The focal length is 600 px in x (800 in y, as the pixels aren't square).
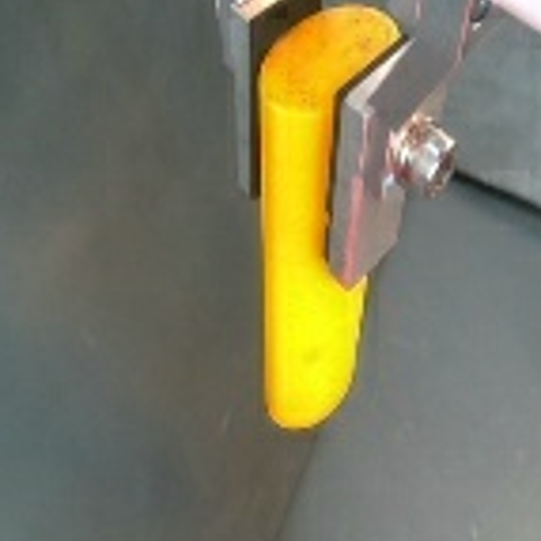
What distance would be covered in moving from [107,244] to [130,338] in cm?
3.0

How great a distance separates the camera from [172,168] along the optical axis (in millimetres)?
267

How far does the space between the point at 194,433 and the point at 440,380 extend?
0.150m

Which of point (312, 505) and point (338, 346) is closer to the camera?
point (338, 346)

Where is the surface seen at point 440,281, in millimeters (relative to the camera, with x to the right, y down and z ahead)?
(105, 6, 365)

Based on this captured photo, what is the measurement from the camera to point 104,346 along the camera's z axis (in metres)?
0.235

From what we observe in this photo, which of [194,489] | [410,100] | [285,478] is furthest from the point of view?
[285,478]

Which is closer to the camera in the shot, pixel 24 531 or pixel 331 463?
pixel 24 531

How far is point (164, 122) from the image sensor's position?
0.877 ft

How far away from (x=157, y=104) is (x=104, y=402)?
0.101m

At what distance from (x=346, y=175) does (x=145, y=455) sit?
0.157 m

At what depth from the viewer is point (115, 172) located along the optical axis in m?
0.248

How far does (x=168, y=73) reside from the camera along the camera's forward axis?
0.272 m

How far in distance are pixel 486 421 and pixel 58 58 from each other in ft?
0.823

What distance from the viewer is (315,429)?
311mm

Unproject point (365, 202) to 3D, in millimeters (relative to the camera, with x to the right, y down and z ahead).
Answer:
(19, -10, 120)

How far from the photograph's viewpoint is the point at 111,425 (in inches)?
9.19

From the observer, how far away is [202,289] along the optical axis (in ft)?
0.887

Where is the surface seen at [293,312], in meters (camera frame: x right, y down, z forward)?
(0.006, 0.008, 0.156)

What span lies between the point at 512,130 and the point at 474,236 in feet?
0.186

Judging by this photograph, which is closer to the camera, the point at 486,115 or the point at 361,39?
the point at 361,39

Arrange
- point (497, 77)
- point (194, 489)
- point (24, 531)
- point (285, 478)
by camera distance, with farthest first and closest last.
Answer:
point (497, 77) → point (285, 478) → point (194, 489) → point (24, 531)

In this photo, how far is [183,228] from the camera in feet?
0.878
